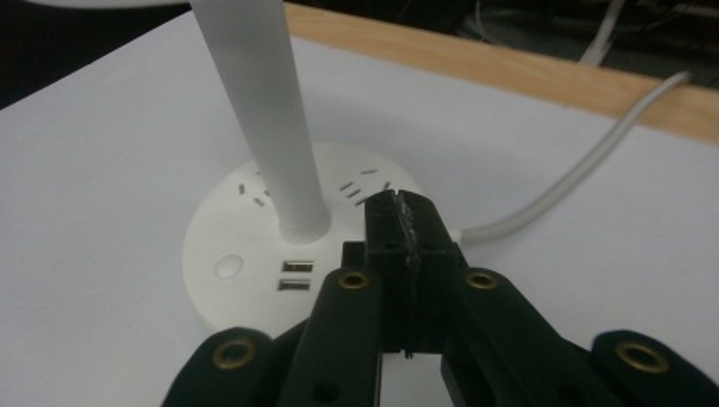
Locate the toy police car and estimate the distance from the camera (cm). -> I can't see the toy police car here.
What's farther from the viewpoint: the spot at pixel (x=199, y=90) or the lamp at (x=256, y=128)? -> the spot at pixel (x=199, y=90)
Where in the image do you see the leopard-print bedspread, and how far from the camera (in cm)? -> I can't see the leopard-print bedspread here.
